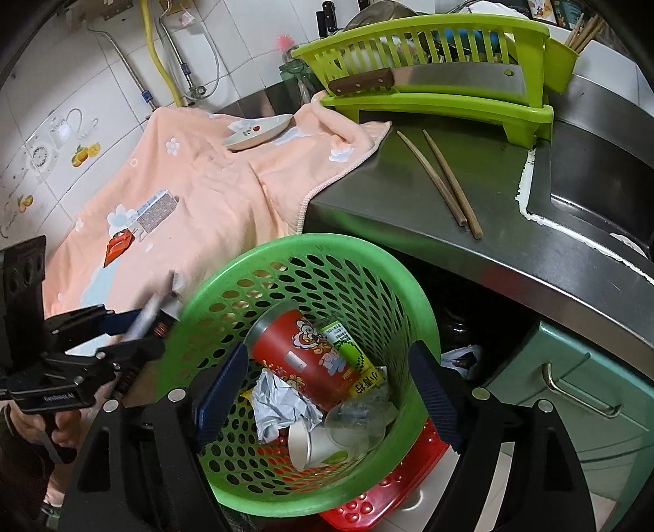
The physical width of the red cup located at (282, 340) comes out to 0.063 meters.
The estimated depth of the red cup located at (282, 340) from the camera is 0.247 meters.
